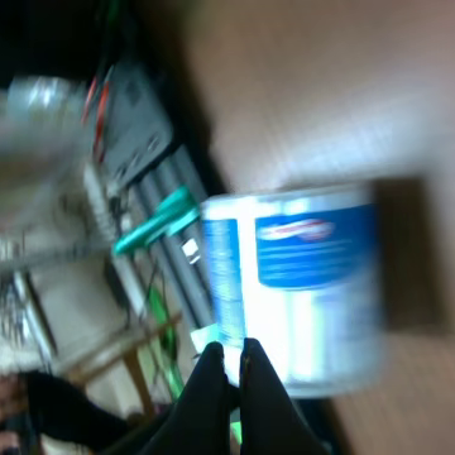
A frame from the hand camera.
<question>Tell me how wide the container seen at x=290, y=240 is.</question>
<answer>about 72mm</answer>
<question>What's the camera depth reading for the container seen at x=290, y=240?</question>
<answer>about 163mm</answer>
